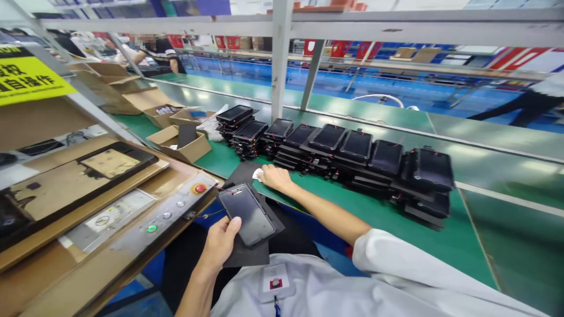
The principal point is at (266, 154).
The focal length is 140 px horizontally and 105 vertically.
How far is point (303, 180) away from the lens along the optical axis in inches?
22.68

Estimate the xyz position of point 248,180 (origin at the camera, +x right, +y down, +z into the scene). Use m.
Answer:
(-0.071, 0.136, 0.545)

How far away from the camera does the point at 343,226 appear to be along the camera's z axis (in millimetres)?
322

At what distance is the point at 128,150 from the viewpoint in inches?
18.22

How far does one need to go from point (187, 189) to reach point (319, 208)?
40.8 cm

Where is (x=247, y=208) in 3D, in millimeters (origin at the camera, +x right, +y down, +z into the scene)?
(-44, 163, 313)

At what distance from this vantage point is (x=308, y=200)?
39.2 centimetres

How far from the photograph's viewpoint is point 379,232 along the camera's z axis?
0.286m

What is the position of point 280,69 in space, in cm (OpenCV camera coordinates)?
(4.7, -38.1, 46.2)

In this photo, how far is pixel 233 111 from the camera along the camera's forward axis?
0.585 meters

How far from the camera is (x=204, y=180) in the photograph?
1.580 feet

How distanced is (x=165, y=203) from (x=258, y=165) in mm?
368

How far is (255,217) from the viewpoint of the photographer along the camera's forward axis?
30.4cm

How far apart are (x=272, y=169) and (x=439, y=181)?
1.462ft

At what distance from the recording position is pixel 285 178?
47.2 centimetres
